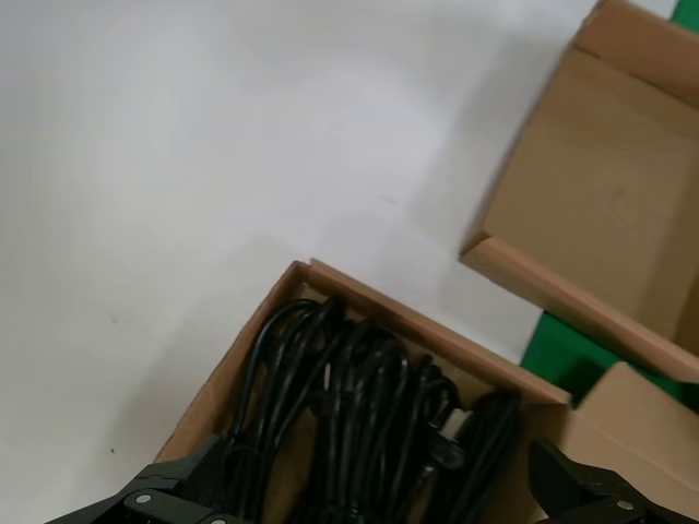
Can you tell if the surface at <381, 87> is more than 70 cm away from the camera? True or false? false
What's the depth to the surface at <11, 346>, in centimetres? From where the picture was taken, the surface at <11, 346> is about 28.4 cm away.
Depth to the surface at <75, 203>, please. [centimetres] Relative to the camera, the surface at <75, 203> sits at a depth of 31.1 cm.
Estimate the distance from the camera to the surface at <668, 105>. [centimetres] The depth at the surface at <668, 105> is 37.4 cm.
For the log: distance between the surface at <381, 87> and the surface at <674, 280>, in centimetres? Between the surface at <381, 87> and the surface at <674, 280>, the distance is 28.1 cm.
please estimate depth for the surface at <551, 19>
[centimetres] From the look of it, the surface at <551, 19> is 38.9 cm from the camera.
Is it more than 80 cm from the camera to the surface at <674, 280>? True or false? false
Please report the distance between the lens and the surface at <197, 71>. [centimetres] In camera coordinates, the surface at <197, 71> has a depth of 34.6 cm.
